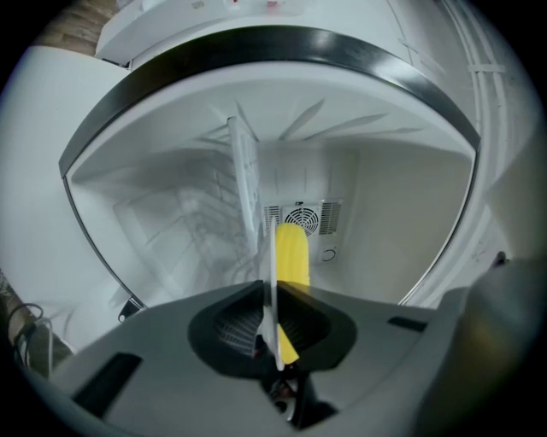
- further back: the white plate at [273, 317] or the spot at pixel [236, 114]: The white plate at [273, 317].
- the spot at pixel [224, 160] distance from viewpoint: 22.9 cm.
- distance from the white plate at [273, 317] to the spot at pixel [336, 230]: 27.9 cm.
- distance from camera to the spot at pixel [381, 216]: 20.0 cm.
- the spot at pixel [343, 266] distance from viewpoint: 33.9 cm.
